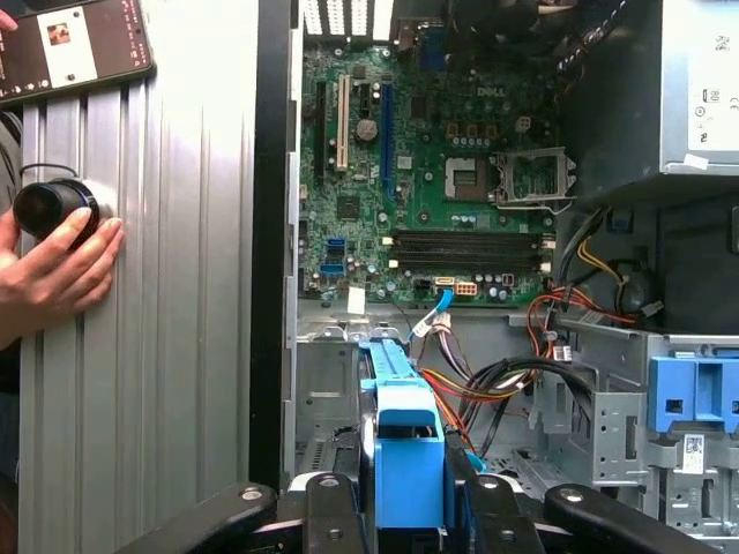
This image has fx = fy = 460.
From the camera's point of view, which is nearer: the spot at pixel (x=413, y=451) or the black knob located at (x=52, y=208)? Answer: The spot at pixel (x=413, y=451)
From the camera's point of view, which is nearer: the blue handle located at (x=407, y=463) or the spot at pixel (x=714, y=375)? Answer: The blue handle located at (x=407, y=463)
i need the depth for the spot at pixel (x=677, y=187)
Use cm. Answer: 33.1cm
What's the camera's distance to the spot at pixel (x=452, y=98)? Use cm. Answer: 42.9cm
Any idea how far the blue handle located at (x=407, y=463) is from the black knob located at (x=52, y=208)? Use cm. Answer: 40.4cm
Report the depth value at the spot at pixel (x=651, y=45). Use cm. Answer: 30.2cm
